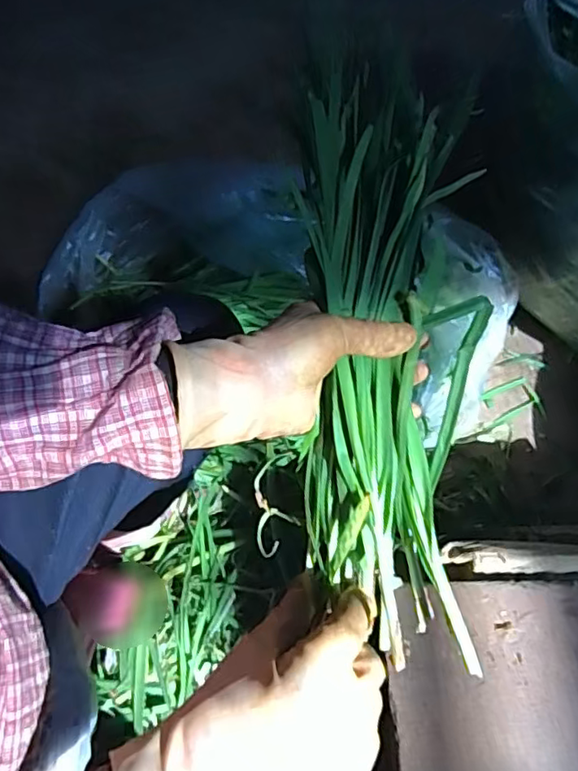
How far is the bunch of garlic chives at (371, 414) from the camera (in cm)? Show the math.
Edges: (391, 70), (399, 668)
Actual size ~ 37.8 cm
Apparent size = sqrt((399 - 391)**2 + (668 - 70)**2) = 598 px
Focal length ~ 560 px
Distance from the camera = focal length * actual size / apparent size = 560 * 37.8 / 598 = 35.4 cm
